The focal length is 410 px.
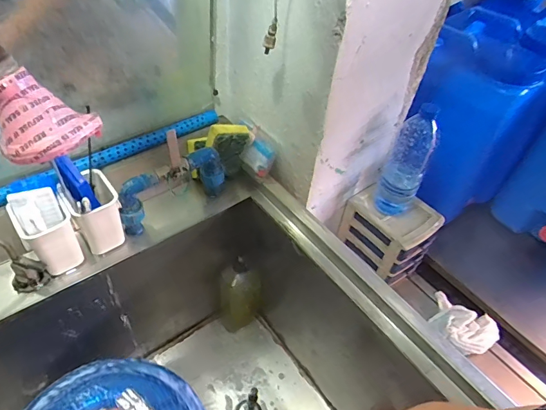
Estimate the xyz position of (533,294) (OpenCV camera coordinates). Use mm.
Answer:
(703, 241, 1130)

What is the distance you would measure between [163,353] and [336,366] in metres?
0.43

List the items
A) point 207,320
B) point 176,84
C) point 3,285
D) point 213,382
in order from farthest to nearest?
point 207,320 → point 213,382 → point 176,84 → point 3,285

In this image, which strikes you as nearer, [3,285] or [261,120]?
[3,285]

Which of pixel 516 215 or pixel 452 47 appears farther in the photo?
pixel 516 215

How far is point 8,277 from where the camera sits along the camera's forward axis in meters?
0.64

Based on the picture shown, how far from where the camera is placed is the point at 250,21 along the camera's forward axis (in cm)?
69.2

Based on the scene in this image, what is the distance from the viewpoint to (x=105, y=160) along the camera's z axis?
0.72 meters

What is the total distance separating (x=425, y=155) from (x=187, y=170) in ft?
1.49

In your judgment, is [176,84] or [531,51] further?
[531,51]

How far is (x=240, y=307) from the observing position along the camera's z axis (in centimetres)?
96.6

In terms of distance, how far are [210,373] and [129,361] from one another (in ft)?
1.40

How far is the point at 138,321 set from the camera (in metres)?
0.97

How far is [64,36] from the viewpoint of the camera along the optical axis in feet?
1.89

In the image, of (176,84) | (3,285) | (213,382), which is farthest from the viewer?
(213,382)

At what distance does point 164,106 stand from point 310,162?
0.974 ft

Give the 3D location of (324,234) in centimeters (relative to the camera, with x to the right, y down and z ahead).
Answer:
(9.1, 5.2, 72.4)

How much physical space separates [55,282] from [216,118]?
0.43 meters

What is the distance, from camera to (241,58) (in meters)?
0.76

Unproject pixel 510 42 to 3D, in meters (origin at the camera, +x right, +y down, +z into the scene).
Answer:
(0.608, -0.415, 1.067)

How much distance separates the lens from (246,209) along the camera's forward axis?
81.6 centimetres

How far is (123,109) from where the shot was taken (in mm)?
710

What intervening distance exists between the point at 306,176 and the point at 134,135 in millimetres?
331
